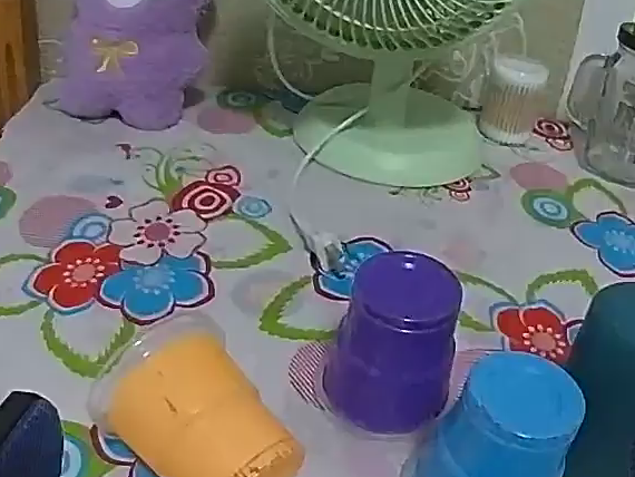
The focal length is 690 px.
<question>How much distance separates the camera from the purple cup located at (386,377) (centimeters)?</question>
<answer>About 32.0 cm</answer>
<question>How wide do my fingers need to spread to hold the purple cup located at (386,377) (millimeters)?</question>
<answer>About 58 mm</answer>
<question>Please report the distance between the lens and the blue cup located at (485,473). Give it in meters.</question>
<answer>About 0.264 m</answer>
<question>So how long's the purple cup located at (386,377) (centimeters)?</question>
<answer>About 9.3 cm</answer>
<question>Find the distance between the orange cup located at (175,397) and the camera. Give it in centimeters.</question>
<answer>About 27.6 cm</answer>
